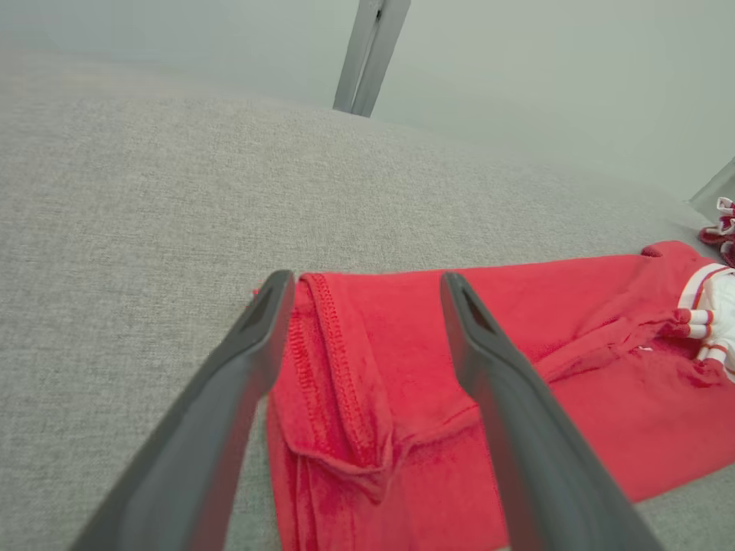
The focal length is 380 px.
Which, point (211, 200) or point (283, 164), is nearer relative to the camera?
point (211, 200)

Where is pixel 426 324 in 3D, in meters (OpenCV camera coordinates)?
(0.031, 0.026, 0.200)

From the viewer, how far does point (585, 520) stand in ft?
0.181

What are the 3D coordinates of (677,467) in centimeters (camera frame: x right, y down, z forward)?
(16.9, 10.5, 20.3)

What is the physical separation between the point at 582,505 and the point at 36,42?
794mm

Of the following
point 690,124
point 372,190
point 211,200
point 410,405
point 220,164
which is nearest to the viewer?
point 410,405

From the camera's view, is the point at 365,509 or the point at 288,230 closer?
the point at 365,509

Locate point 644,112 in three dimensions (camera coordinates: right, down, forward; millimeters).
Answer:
(601, -356, 796)

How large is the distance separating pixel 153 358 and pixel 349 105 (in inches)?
24.84

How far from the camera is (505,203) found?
33.5 cm

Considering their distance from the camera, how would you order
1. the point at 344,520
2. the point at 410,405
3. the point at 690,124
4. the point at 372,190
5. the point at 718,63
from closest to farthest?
the point at 344,520
the point at 410,405
the point at 372,190
the point at 718,63
the point at 690,124

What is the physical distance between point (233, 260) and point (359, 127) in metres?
0.221

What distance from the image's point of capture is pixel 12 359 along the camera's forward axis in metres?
0.134

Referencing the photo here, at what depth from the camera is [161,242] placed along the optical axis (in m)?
0.189

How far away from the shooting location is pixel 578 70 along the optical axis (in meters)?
0.698

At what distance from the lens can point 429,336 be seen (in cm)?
19.7

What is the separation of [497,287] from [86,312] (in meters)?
0.224

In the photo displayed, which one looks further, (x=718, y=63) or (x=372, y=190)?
(x=718, y=63)

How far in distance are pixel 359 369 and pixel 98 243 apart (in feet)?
0.466

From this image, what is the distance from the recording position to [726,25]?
26.53 inches

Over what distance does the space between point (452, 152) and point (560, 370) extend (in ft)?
0.825

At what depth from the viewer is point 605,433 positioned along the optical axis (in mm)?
206

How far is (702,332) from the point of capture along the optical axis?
0.849ft
